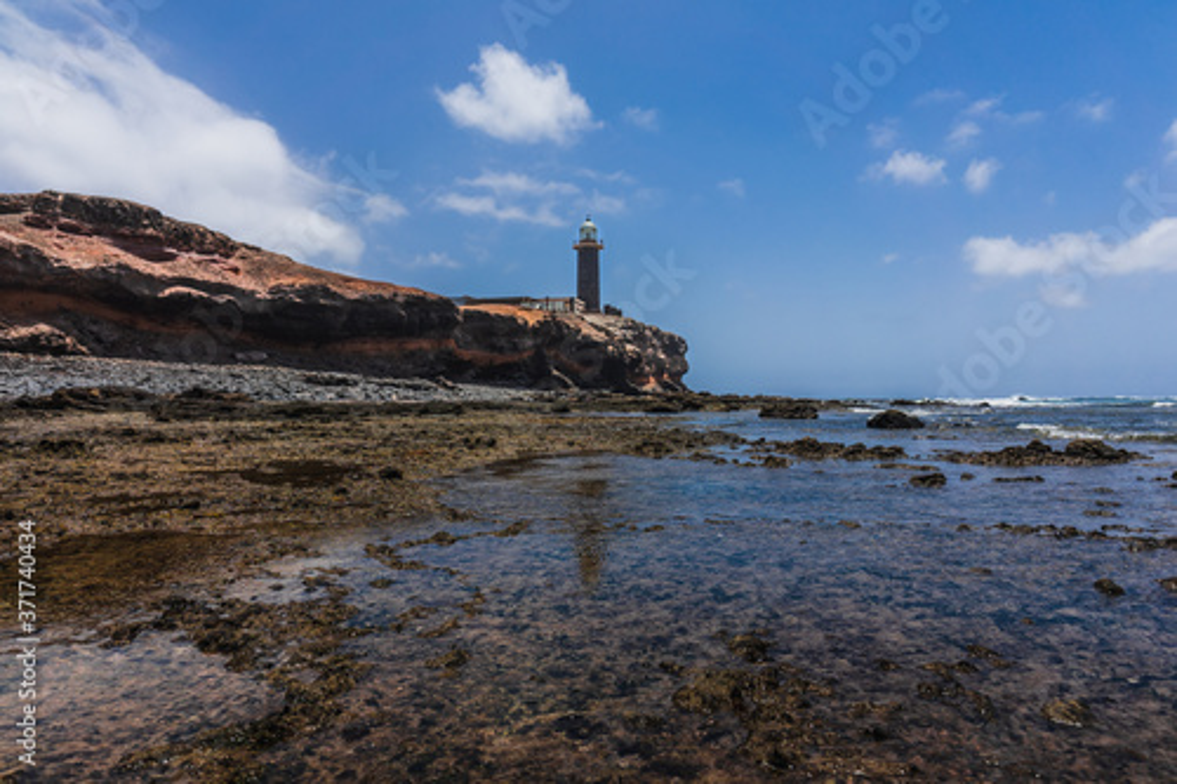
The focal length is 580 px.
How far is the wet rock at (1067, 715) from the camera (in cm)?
294.3
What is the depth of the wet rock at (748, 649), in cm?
368.6
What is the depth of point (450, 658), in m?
3.469
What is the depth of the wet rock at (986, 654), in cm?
362.0
